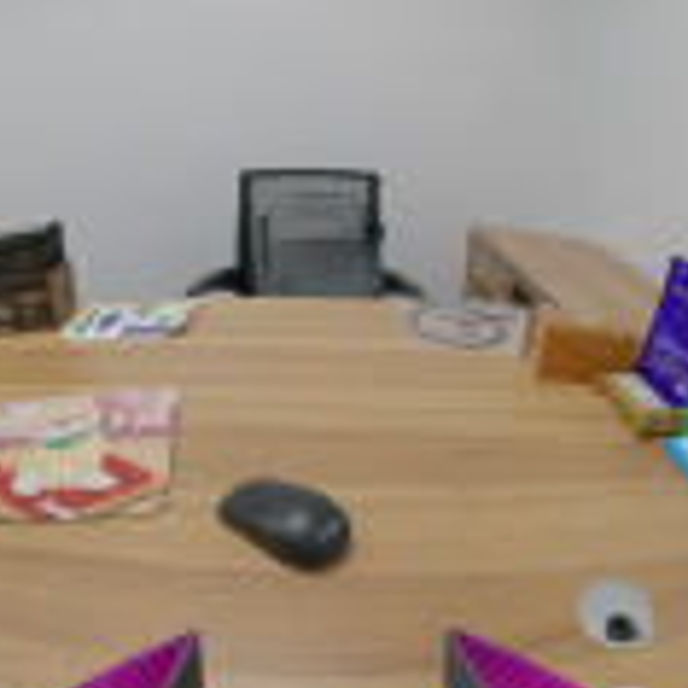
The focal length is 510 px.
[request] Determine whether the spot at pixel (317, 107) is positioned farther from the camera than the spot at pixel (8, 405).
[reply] Yes
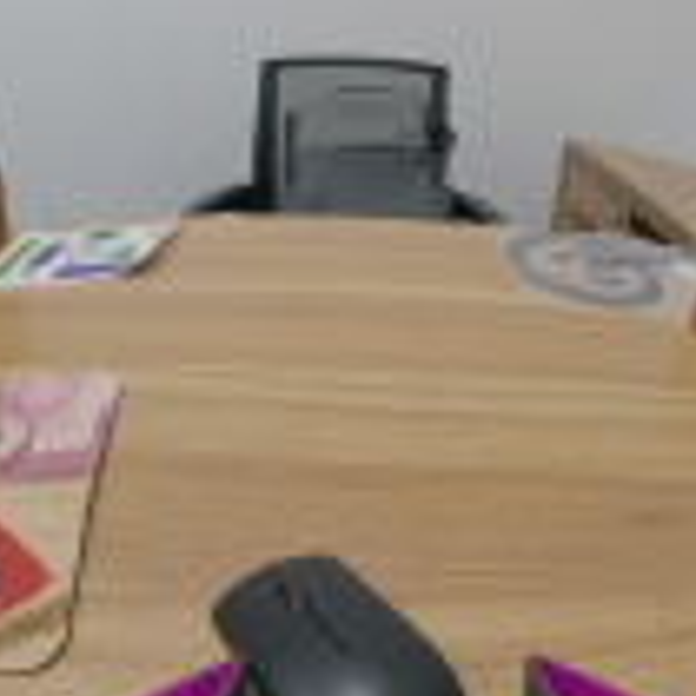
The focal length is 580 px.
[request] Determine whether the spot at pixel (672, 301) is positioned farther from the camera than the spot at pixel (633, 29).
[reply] No
